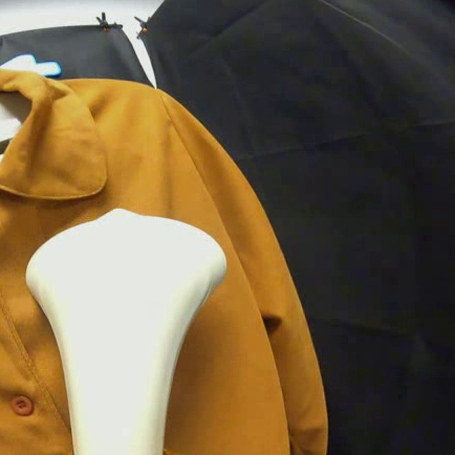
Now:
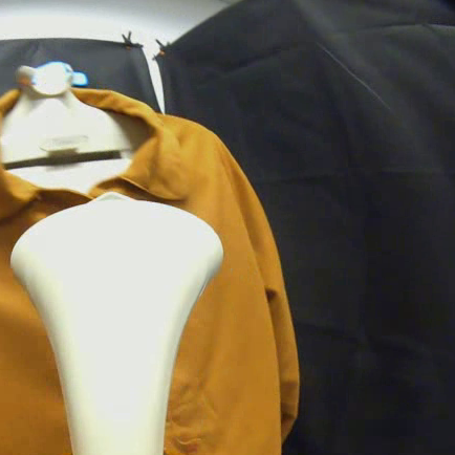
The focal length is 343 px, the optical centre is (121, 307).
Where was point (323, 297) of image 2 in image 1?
[365, 293]
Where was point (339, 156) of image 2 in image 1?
[360, 112]
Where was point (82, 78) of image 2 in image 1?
[53, 67]
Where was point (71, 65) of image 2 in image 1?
[37, 56]
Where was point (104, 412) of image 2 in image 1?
moved
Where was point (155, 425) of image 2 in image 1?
moved
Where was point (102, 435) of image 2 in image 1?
moved
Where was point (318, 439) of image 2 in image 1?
out of view
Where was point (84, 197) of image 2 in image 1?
out of view
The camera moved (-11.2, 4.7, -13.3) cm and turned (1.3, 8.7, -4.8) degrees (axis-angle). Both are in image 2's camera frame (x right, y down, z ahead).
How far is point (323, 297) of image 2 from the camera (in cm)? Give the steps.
In image 1: (365, 293)
Lens distortion: too large to triangulate
Depth by eye ≈ 73.3 cm
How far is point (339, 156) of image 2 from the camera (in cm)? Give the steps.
In image 1: (360, 112)
Lens distortion: too large to triangulate
Depth by eye ≈ 59.0 cm
